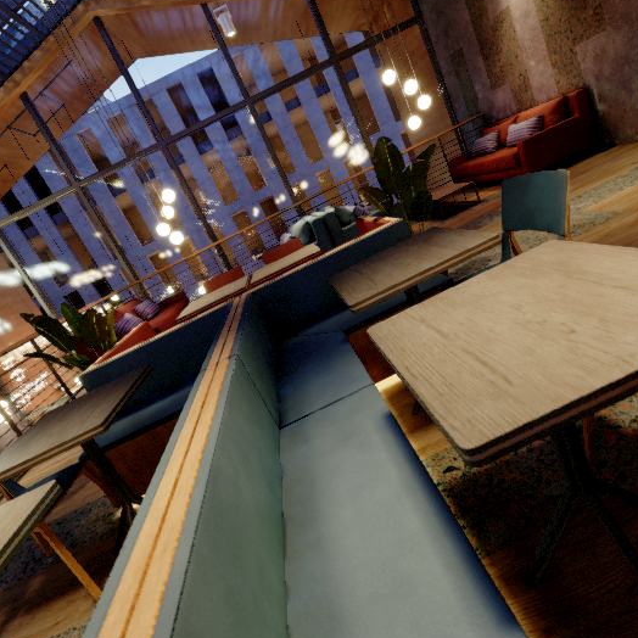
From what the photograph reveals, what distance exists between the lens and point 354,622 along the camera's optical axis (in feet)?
2.60

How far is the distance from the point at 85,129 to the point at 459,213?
2509 centimetres

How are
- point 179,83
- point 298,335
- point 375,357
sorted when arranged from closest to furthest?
1. point 375,357
2. point 298,335
3. point 179,83

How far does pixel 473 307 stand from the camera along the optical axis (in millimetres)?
1031

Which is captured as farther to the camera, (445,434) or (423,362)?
(423,362)

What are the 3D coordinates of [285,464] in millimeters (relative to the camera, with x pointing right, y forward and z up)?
(-115, 1350, -493)

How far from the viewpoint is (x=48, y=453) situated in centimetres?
154

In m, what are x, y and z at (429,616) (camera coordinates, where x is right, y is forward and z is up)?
(0.20, 0.75, -0.55)

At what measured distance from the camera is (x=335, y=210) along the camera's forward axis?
5.38m

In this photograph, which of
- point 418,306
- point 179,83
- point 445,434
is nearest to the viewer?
point 445,434

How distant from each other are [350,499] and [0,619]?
219 centimetres

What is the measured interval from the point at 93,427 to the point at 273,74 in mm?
33212

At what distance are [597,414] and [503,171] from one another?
17.9ft

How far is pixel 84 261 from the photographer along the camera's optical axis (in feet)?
101

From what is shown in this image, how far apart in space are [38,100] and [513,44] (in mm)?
9625

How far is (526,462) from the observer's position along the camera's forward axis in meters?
1.49

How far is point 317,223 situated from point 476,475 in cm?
422

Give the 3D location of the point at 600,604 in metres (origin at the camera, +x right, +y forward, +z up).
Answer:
(0.71, 1.03, -0.72)

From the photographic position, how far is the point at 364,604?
2.68 ft

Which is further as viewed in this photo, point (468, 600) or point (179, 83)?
point (179, 83)

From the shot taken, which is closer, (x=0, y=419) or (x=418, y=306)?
(x=418, y=306)

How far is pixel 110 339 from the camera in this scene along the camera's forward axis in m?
3.29

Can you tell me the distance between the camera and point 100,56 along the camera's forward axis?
8741 millimetres
